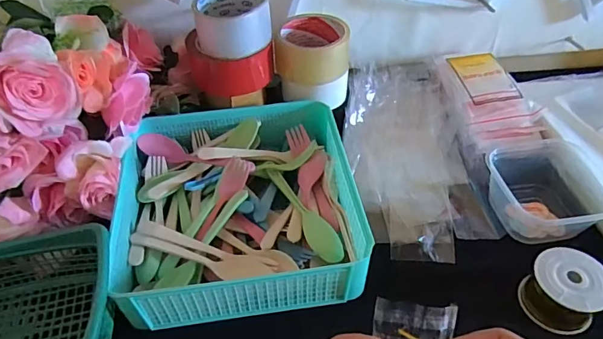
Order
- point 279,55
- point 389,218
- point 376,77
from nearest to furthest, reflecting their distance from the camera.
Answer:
1. point 389,218
2. point 279,55
3. point 376,77

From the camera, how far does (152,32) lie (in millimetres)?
610

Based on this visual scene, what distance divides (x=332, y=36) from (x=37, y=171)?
379 mm

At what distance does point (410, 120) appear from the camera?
0.62 meters

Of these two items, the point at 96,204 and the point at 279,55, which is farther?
the point at 279,55

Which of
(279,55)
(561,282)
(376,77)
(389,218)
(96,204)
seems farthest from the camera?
(376,77)

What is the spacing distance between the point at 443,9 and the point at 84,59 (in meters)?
0.47

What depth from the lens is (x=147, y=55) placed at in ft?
1.79

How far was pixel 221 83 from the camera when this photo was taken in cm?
53.8

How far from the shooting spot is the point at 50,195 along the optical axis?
47.0cm

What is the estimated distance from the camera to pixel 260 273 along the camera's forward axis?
44.2 centimetres

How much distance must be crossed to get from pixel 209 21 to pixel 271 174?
0.19 meters

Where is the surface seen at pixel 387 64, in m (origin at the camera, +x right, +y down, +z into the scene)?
(0.131, -0.160, 0.679)

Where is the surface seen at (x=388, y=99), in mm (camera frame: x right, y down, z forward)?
(123, -99, 631)

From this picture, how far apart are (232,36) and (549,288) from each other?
41.2 centimetres

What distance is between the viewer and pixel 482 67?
63.3cm

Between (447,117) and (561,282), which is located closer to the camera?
(561,282)

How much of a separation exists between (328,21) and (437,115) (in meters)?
0.20

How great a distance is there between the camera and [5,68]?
38.1 centimetres

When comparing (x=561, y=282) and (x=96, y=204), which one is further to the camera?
(x=96, y=204)

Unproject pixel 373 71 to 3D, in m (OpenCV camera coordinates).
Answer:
(0.107, -0.145, 0.662)

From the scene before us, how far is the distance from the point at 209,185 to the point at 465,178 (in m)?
0.32

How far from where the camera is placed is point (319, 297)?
432 mm
